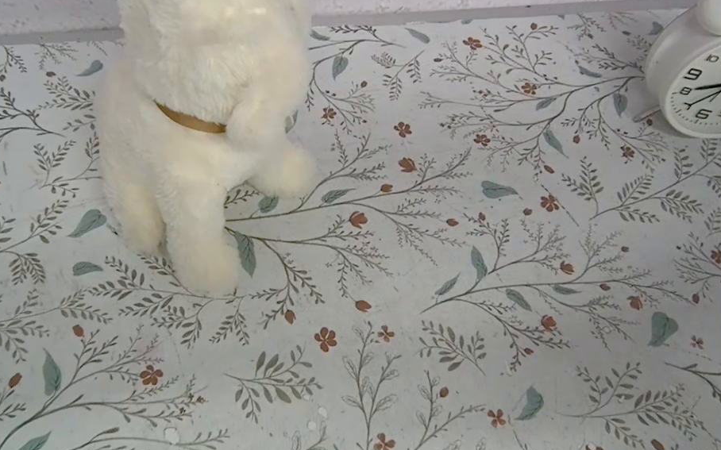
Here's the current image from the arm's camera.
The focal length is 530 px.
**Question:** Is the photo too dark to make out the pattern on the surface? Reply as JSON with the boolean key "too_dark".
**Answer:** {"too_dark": false}

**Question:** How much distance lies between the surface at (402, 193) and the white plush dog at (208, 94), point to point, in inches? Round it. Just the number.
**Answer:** 9

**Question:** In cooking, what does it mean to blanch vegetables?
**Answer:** Boil briefly, then cool in ice water

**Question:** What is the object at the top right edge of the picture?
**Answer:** It is a white analog clock, partly cut off by the edge of the picture.

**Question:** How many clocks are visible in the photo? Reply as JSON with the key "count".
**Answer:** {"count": 1}

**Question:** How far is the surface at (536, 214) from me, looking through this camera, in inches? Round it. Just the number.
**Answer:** 19

